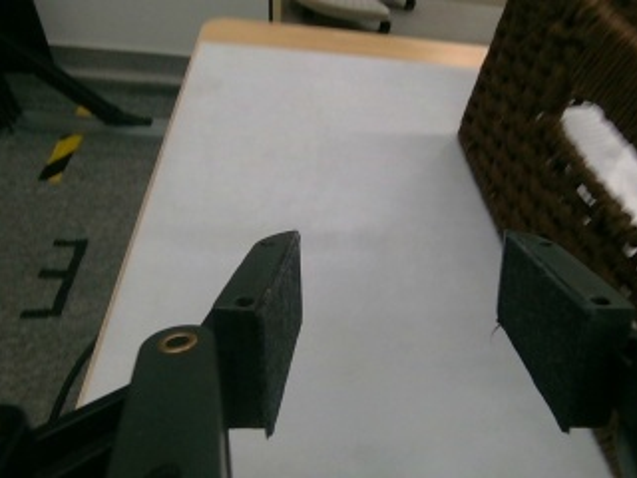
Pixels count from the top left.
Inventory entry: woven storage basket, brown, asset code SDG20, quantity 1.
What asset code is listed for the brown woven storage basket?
The asset code listed for the basket is SDG20.

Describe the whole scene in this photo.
A dark two-fingered gripper reaches over a mostly empty white tabletop with a light wooden edge. A brown woven basket with something white showing at its side stands on the right. The grey floor on the left has striped tape and dark markings on it.

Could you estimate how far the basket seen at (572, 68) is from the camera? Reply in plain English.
Relative to the camera, the basket seen at (572, 68) sits at a depth of 18.8 cm.

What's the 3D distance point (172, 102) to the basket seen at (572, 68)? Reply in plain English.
The estimated distance from the basket seen at (572, 68) to point (172, 102) is 135.1 cm.

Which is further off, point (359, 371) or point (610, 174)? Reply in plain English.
Comparing point (359, 371) with point (610, 174), the object at greater depth is point (610, 174).

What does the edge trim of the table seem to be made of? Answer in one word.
Wood

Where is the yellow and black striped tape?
The striped tape is on the grey floor to the left of the table.

